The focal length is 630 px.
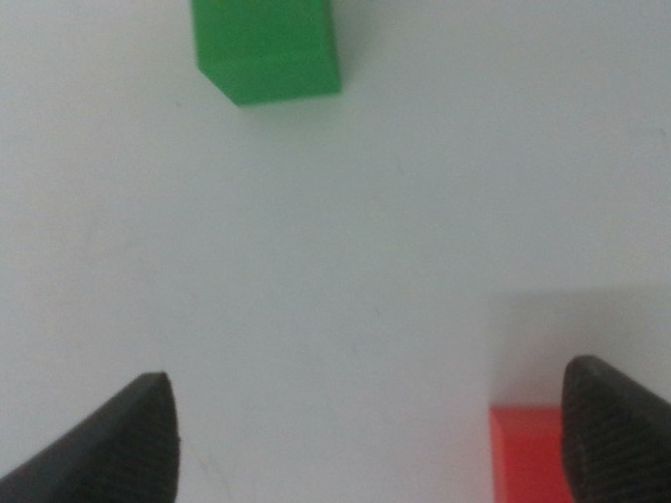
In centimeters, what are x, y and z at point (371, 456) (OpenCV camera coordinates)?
(1.6, 9.2, 28.3)

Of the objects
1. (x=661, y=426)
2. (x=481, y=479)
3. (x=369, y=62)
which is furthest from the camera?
(x=369, y=62)

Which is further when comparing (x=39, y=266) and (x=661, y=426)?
(x=39, y=266)

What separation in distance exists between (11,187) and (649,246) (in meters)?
0.302

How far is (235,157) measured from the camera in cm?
30.6

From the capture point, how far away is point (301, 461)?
11.36 inches

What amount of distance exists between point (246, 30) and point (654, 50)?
0.178 metres

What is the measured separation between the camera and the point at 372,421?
284 mm

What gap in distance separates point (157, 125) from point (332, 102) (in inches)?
3.40

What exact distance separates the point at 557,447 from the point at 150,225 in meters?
0.207

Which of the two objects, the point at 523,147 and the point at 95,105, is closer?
the point at 523,147

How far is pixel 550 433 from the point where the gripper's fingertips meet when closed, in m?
0.135

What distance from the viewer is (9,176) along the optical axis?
1.059 ft

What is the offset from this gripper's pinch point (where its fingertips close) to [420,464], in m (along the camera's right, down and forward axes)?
(0.028, 0.065, 0.161)

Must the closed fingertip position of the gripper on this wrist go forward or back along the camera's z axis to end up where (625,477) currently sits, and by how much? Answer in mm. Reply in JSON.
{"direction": "back", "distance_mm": 25}

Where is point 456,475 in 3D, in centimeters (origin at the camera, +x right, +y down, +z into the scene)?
(5.3, 9.9, 27.6)

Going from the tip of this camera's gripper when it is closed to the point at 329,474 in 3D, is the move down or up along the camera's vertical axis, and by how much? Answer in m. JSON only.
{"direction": "down", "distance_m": 0.071}

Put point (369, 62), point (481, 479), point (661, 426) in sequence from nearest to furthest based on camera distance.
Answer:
1. point (661, 426)
2. point (481, 479)
3. point (369, 62)

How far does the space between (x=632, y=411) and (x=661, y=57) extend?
236 mm

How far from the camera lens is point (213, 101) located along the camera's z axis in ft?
1.018

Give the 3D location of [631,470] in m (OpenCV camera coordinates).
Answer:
(0.044, 0.032, 0.092)

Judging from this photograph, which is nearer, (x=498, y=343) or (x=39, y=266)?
(x=498, y=343)

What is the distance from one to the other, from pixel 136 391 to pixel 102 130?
24.1 centimetres

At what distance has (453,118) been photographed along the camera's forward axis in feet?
0.949

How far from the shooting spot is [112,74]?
1.048 feet

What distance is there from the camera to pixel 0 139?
0.325 meters

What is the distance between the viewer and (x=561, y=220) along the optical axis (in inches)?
10.91
